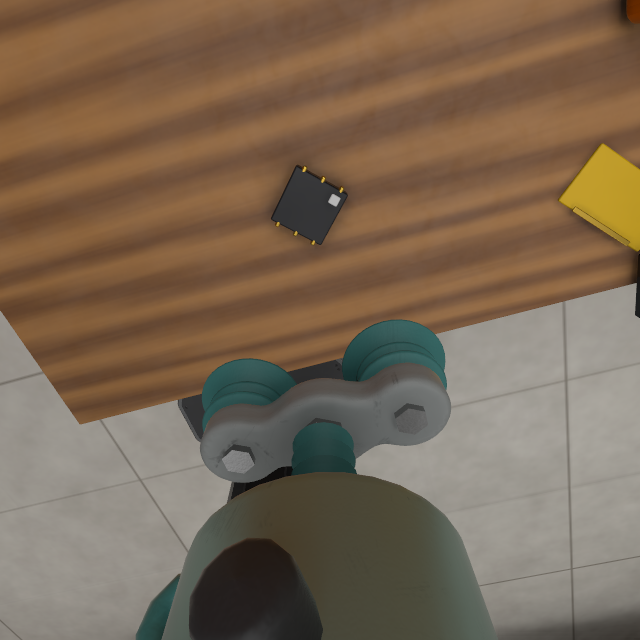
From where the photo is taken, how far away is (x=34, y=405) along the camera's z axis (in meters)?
1.58

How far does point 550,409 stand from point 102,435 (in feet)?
5.95

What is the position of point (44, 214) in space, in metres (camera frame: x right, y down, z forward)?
(-0.296, -0.113, 0.435)

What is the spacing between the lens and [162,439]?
1662mm

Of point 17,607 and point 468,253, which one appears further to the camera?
point 17,607

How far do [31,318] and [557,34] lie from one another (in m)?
0.63

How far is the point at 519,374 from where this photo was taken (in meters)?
1.55

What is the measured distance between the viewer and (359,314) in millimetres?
491

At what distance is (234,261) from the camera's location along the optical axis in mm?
460

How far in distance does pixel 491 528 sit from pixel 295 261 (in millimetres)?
1991

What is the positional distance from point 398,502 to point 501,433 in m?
1.82

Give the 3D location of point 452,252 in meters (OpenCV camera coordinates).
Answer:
(0.150, -0.076, 0.459)

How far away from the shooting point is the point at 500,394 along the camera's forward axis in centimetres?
158.7

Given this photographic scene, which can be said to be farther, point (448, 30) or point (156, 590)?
point (156, 590)

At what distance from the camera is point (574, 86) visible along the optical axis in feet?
1.28

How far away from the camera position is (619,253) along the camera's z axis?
0.46 metres

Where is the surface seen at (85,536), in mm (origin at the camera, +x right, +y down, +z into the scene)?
(-1106, 1021, 1910)

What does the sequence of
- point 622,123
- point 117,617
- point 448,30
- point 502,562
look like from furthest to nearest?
point 117,617, point 502,562, point 622,123, point 448,30

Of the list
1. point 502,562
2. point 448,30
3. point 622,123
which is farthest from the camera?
point 502,562

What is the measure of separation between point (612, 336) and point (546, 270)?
129.9cm

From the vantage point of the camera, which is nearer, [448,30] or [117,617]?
[448,30]

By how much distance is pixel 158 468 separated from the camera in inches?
68.13

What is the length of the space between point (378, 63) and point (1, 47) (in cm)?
34.6
